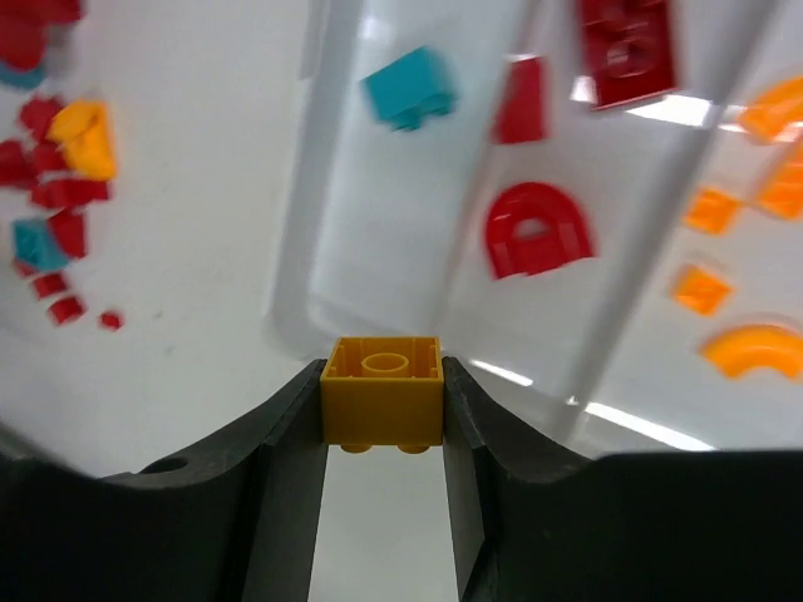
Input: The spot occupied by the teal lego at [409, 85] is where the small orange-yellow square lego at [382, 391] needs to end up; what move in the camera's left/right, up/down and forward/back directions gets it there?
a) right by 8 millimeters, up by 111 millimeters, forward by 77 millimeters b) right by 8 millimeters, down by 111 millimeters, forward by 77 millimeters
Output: a)
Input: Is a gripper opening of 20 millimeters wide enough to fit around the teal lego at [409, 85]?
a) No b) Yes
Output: a)
